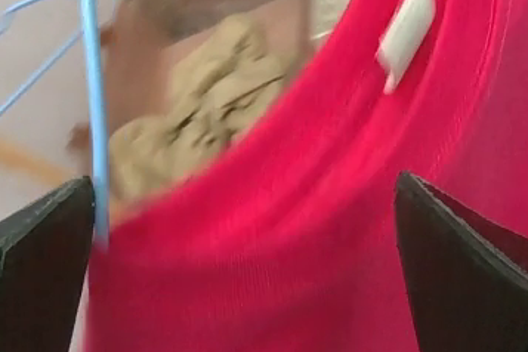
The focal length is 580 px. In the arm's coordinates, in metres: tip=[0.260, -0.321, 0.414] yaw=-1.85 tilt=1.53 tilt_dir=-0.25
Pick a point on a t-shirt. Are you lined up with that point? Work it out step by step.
T-shirt: pixel (221, 298)
Where the gripper would land if lowered vertically: (269, 206)
Error right in the picture ≈ -0.018 m
Error up in the picture ≈ -0.021 m
Picture right, in the arm's axes = (cos(yaw), sin(yaw)) = (cos(-1.85), sin(-1.85)) = (-0.276, -0.961)
Picture up, in the arm's axes = (-sin(yaw), cos(yaw)) = (0.961, -0.276)
Move = error right × picture right + error up × picture up = -0.018 × (-0.276, -0.961) + (-0.021) × (0.961, -0.276) = (-0.015, 0.023) m
Target = tip + move = (0.260, -0.321) + (-0.015, 0.023) = (0.245, -0.298) m
Length of the move = √((-0.015)² + 0.023²) = 0.027 m
Lined up (within 0.02 m)? 0.027 ≥ 0.02, so no
